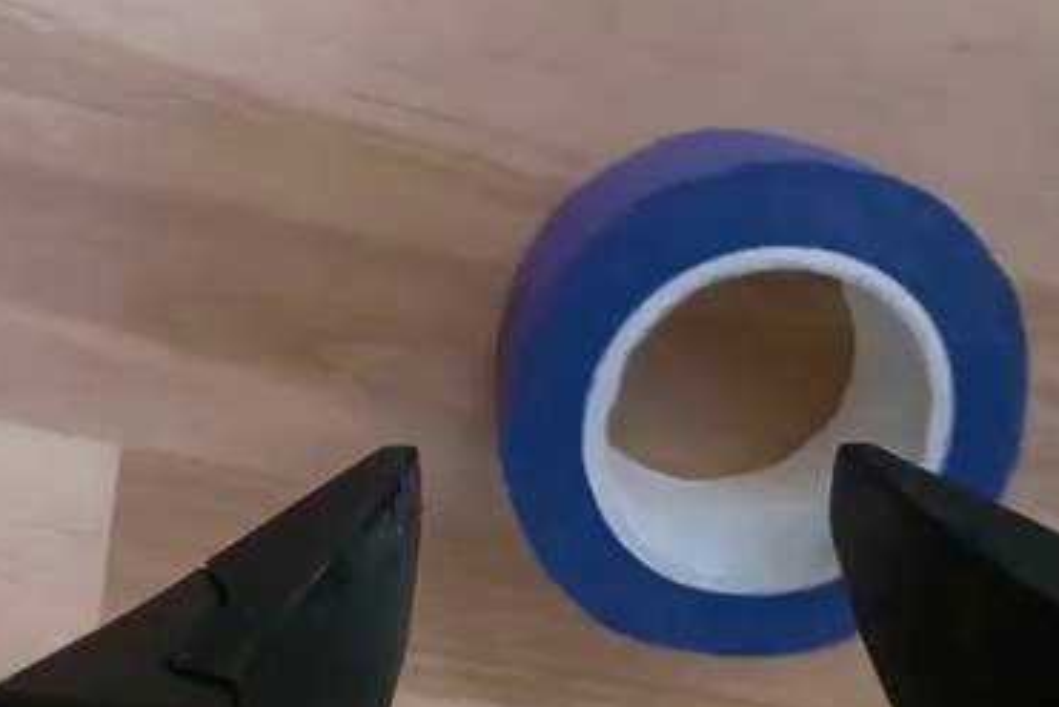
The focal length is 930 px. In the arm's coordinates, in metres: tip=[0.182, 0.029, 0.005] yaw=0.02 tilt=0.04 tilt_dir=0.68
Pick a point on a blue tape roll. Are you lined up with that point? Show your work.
Blue tape roll: pixel (762, 393)
Where the gripper would land: (628, 416)
Offset right in the image ≈ 0.018 m
Offset up in the image ≈ 0.003 m
Image right, in the arm's axes = (cos(yaw), sin(yaw)) = (cos(0.02), sin(0.02)) = (1.000, 0.020)
Image up, in the arm's axes = (-sin(yaw), cos(yaw)) = (-0.020, 1.000)
Move = offset right × image right + offset up × image up = 0.018 × (1.000, 0.020) + 0.003 × (-0.020, 1.000) = (0.018, 0.003) m
Target = tip + move = (0.182, 0.029) + (0.018, 0.003) = (0.200, 0.032) m
Distance to move = √(0.018² + 0.003²) = 0.018 m
Lined up (within 0.02 m)? 0.018 < 0.02, so yes
